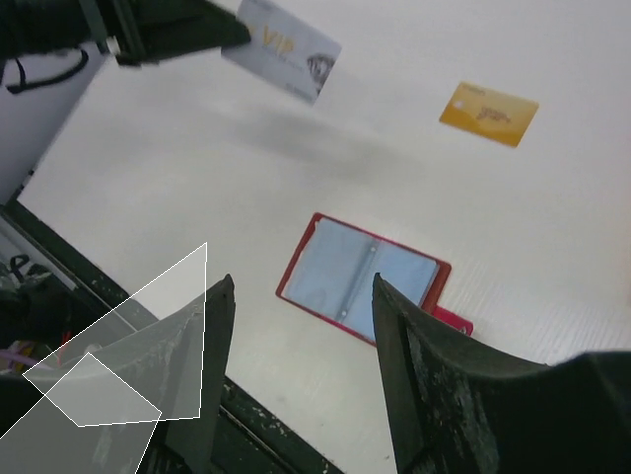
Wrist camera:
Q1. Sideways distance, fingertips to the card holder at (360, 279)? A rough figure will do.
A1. right 5 cm

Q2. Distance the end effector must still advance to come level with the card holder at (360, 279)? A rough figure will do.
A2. roughly 14 cm

